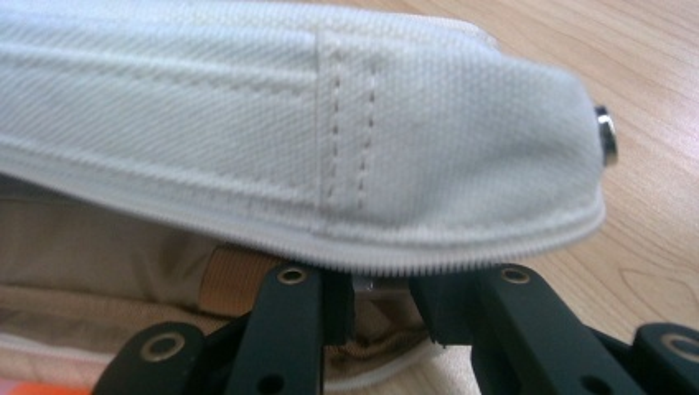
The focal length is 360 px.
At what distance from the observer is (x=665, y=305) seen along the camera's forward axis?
114 millimetres

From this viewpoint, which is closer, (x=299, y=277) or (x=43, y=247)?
(x=299, y=277)

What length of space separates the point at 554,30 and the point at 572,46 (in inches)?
0.51

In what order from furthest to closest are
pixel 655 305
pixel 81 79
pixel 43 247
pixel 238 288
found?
pixel 43 247
pixel 655 305
pixel 238 288
pixel 81 79

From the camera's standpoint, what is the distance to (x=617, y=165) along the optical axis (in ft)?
0.450

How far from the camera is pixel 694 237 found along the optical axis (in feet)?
0.406

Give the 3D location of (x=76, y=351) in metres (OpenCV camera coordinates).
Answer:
(-0.077, 0.044, 0.100)

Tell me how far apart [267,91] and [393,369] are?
0.305 ft

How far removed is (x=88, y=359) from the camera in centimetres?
9.6

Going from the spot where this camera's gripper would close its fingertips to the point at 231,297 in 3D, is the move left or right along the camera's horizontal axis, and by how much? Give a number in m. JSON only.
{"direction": "left", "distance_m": 0.039}

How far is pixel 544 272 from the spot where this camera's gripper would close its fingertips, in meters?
0.062

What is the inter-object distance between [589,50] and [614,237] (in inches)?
3.69

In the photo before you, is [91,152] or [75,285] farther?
[75,285]

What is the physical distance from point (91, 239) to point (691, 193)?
0.218 m

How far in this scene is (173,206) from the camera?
51mm

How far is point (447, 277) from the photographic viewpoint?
0.239 ft

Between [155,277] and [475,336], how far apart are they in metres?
0.093

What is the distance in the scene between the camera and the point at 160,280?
0.359 feet

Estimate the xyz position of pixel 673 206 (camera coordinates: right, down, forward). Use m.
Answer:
(0.118, 0.004, 0.129)

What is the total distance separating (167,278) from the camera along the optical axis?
11.0 cm

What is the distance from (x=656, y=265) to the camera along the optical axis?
0.120 meters

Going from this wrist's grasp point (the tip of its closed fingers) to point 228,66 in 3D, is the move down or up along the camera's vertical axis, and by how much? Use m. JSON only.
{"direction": "up", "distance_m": 0.025}

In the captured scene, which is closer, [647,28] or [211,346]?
[211,346]

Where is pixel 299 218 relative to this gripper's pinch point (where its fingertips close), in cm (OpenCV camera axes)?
(-1.5, -0.4, -6.5)

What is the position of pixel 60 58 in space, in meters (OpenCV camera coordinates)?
(-0.047, -0.022, 0.057)

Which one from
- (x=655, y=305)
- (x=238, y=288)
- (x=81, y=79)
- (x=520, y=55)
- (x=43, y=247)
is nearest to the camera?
(x=81, y=79)

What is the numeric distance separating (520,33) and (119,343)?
0.666 ft
